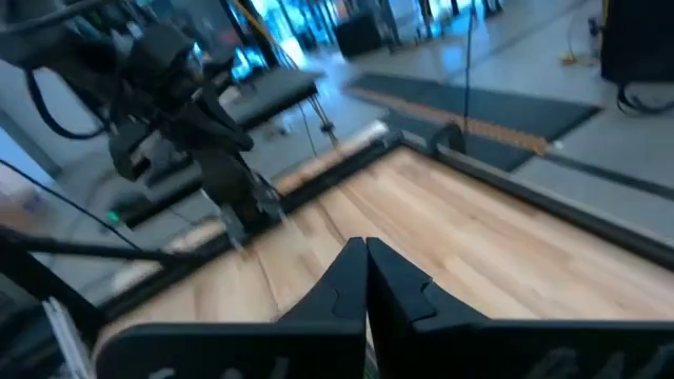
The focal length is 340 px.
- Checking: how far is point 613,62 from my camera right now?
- Around 2.16 metres.
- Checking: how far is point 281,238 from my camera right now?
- Around 0.68 metres.
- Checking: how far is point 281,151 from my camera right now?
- Around 3.31 metres.
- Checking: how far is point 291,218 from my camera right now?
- Around 0.72 metres.
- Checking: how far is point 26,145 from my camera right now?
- Around 5.07 metres.
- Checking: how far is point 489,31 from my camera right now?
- Around 4.05 metres.
